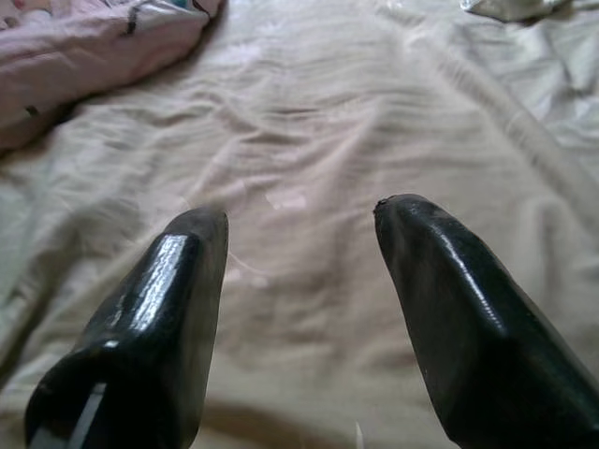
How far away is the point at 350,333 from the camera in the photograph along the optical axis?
206 millimetres

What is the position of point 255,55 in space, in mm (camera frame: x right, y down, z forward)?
(-55, -217, 494)

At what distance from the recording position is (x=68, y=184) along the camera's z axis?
0.33 metres

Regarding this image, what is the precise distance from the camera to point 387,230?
0.320 feet

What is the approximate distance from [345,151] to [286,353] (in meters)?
0.18

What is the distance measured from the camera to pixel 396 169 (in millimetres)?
296

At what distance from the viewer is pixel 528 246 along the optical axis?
0.23m

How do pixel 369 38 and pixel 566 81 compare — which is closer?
pixel 566 81

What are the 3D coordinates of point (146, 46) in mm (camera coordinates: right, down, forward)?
(-191, -221, 477)

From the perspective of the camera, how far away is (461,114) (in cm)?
33.6

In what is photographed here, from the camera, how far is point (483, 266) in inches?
2.53

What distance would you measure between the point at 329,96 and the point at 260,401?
30.6 cm

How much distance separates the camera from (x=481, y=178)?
27.6 centimetres

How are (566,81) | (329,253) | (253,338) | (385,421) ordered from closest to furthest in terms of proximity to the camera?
(385,421), (253,338), (329,253), (566,81)

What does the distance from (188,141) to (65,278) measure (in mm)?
169

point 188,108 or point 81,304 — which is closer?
point 81,304

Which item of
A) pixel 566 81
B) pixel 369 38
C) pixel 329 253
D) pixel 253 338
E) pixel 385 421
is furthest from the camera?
pixel 369 38

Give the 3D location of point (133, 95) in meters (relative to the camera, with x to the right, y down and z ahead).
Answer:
(-0.195, -0.148, 0.447)

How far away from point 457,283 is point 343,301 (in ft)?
0.53

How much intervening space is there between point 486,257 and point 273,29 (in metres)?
0.57

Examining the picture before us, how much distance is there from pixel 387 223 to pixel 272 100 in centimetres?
33.3

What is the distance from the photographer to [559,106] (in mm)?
327

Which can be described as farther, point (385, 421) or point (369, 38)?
point (369, 38)
